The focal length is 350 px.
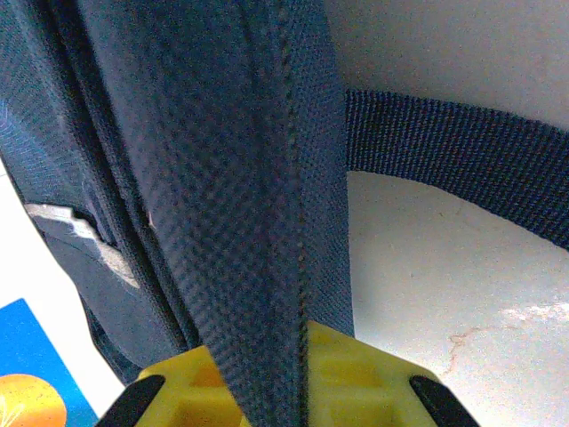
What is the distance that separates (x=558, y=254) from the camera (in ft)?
0.256

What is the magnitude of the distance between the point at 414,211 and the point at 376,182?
0.014 m

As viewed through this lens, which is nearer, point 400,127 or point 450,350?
point 400,127

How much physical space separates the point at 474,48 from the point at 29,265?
82.8 cm

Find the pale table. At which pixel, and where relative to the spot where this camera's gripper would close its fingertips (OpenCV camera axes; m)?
[427,258], offset (0.042, -0.020, 0.011)

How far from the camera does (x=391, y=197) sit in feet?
0.342

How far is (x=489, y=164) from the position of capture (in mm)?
77

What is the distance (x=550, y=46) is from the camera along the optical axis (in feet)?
0.208

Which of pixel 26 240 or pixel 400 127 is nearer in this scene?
pixel 400 127

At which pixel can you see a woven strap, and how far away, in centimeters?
[462, 156], 8.0 centimeters

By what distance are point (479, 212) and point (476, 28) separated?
0.042 m

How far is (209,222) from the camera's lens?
4.9cm

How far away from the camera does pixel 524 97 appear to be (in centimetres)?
7.0

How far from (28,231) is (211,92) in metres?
0.833

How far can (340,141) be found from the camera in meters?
0.088

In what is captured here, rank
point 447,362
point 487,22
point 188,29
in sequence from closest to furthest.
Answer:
point 188,29 → point 487,22 → point 447,362

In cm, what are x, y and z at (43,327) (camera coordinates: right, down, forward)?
(-45.7, 21.8, 65.9)

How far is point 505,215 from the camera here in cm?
8.1

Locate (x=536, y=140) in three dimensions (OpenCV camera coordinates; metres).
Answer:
(0.051, -0.015, 0.069)
